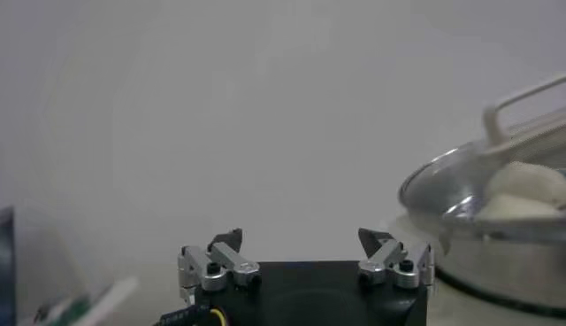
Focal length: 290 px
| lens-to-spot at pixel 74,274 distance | 684 mm. |
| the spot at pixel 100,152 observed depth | 644 mm. |
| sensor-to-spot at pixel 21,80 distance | 638 mm. |
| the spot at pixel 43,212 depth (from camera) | 671 mm. |
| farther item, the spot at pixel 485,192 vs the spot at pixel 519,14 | The spot at pixel 519,14. |
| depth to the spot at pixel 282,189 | 624 mm. |
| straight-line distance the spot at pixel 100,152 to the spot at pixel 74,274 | 302 mm. |
